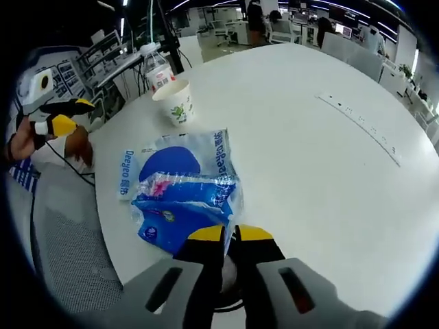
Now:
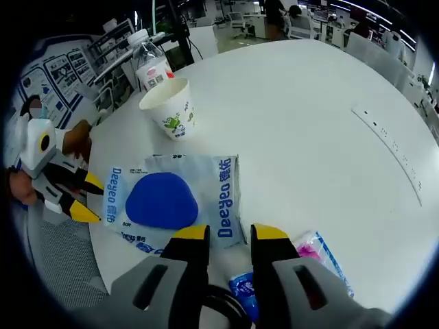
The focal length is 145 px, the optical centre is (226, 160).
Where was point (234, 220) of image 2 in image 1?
[228, 165]
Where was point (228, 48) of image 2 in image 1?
[213, 56]
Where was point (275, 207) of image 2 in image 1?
[257, 160]
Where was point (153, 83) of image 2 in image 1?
[160, 84]
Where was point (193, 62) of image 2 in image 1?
[183, 70]
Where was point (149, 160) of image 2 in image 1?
[158, 141]
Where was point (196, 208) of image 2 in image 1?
[198, 166]
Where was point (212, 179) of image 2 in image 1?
[209, 147]
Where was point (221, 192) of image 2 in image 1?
[216, 152]
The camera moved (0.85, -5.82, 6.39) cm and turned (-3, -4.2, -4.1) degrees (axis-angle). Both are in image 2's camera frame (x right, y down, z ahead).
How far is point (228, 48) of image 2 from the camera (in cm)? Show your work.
Match in image 1: (213, 56)
Lens distortion: too large to triangulate
Depth by eye ≈ 249.0 cm
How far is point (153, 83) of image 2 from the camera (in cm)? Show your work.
Match in image 1: (160, 84)
Lens distortion: too large to triangulate
Depth by eye ≈ 17.8 cm
